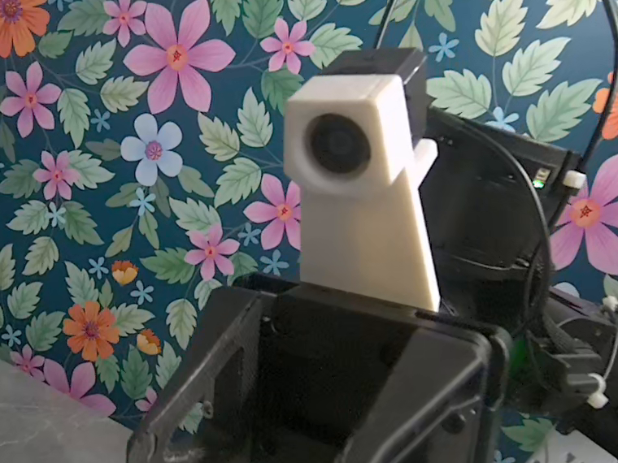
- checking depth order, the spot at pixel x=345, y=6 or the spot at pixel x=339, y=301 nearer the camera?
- the spot at pixel x=339, y=301
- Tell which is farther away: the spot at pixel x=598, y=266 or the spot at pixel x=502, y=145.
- the spot at pixel x=598, y=266
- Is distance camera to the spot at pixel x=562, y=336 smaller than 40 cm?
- yes
